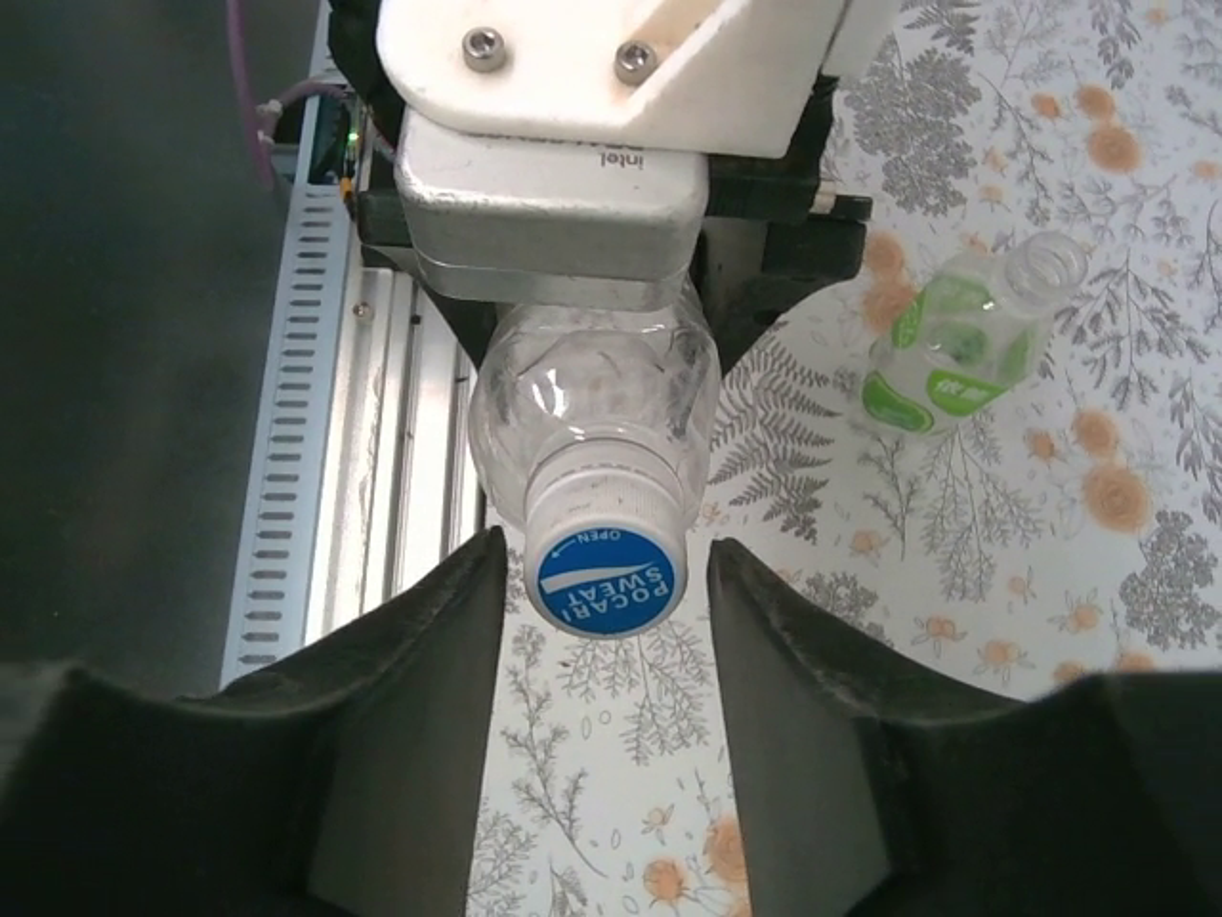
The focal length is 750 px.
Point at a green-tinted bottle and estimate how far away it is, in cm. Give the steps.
Location: (949, 352)
Endpoints: (923, 288), (1024, 375)
Size in the image = √((1024 - 923)² + (375 - 288)²) = 133 px
Real size ≈ 6.3 cm
Distance from the camera = focal length × real size / size in the image = 750 × 6.3 / 133 = 35.5 cm
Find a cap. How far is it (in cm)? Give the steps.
Location: (608, 558)
Endpoints: (605, 440), (605, 637)
Size in the image = 637 - 440 = 197 px
Real size ≈ 3.6 cm
Distance from the camera = focal length × real size / size in the image = 750 × 3.6 / 197 = 13.7 cm
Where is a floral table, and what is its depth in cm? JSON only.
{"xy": [631, 767], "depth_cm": 39.2}
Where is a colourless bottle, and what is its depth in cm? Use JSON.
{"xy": [594, 409], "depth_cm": 14.8}
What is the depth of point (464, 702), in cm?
11.0
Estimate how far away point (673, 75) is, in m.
0.09
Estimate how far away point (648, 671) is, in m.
0.41
